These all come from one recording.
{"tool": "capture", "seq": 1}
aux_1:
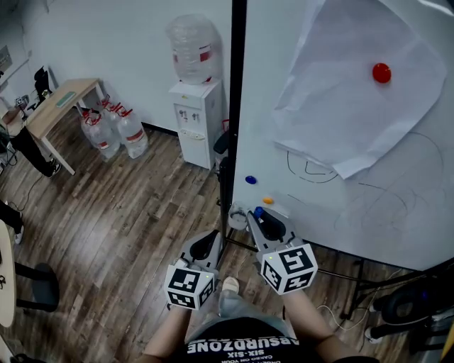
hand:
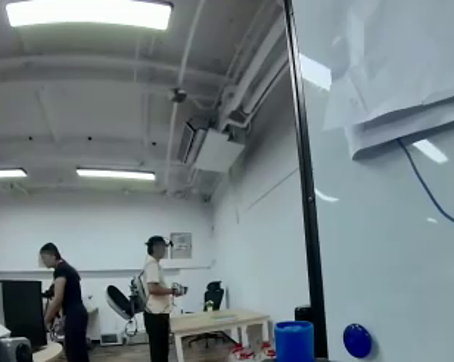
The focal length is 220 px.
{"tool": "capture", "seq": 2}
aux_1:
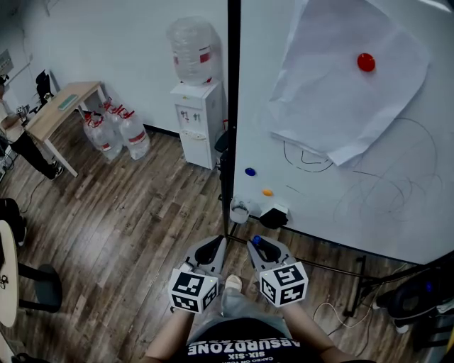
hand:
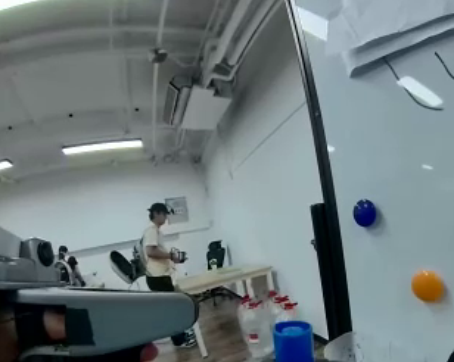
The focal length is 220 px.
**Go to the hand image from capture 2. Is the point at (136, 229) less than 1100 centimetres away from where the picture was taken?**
yes

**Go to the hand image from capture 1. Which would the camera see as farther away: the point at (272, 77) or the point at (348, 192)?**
the point at (272, 77)

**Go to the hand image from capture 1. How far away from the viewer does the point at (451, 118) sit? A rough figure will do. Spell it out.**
nine centimetres

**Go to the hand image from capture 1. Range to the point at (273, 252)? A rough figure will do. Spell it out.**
two hundred twenty-three centimetres

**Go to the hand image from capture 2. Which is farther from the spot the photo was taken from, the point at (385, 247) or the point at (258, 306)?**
the point at (258, 306)

